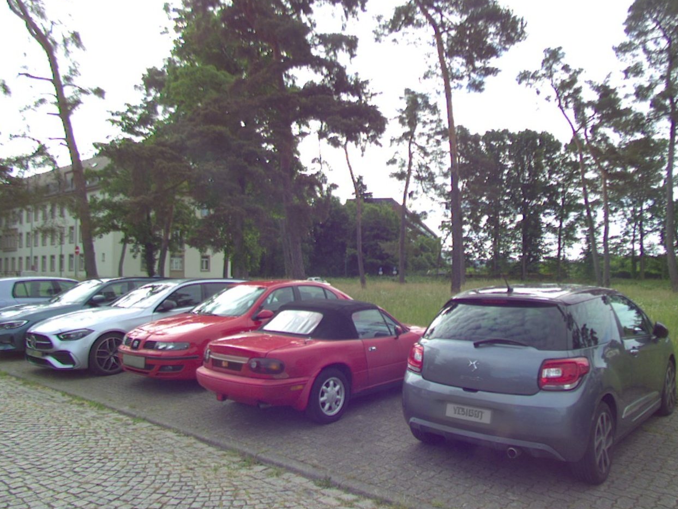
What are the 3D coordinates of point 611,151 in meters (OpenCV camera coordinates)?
(24.87, -9.13, 49.12)

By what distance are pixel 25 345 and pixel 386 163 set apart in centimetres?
5584

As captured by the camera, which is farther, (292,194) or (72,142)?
(72,142)

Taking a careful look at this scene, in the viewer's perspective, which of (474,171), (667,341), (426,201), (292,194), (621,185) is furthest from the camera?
(426,201)

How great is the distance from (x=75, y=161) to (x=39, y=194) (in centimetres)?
280

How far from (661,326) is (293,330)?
13.2ft

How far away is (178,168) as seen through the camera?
15977mm

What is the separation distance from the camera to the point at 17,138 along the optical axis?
29.6m

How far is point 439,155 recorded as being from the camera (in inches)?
2367

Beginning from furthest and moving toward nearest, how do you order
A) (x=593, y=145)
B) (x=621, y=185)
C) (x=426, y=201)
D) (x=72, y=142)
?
(x=426, y=201) → (x=621, y=185) → (x=593, y=145) → (x=72, y=142)

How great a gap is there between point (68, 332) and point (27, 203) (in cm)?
2495

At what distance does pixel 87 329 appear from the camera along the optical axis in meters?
8.43

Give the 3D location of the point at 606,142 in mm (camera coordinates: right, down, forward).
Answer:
(25241, -10208, 50653)

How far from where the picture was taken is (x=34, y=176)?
3172 centimetres

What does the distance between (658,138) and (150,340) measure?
135 feet

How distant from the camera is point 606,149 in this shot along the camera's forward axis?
4897 cm

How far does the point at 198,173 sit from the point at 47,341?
7907 millimetres

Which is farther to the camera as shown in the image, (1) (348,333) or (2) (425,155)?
(2) (425,155)

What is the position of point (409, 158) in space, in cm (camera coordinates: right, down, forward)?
(763, -1013, 5881)

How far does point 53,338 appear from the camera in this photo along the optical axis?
831cm

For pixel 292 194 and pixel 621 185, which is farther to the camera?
pixel 621 185

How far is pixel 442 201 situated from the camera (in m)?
58.0

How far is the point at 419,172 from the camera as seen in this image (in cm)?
5866
